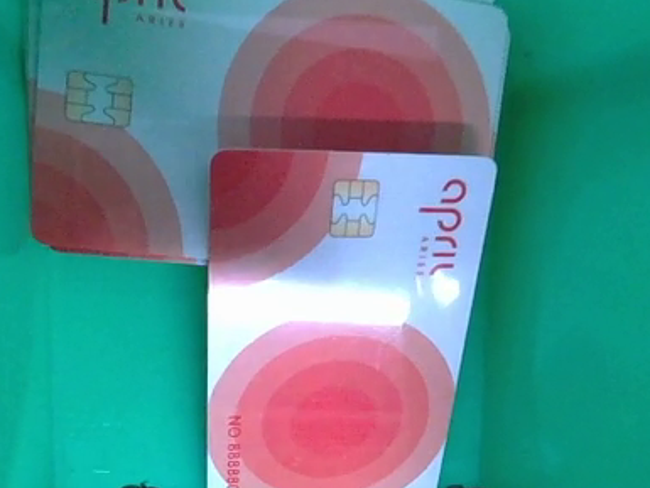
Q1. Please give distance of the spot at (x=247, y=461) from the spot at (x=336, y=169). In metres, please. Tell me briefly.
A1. About 0.065 m.

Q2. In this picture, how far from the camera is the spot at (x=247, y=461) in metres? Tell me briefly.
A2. The camera is 0.139 m from the spot at (x=247, y=461).

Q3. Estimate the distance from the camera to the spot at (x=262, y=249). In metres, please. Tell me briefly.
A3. 0.125 m or so.

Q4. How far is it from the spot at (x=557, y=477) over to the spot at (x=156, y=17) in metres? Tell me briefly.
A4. Roughly 0.114 m.

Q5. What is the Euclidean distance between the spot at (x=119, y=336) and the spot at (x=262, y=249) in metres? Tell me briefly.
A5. Estimated: 0.040 m.

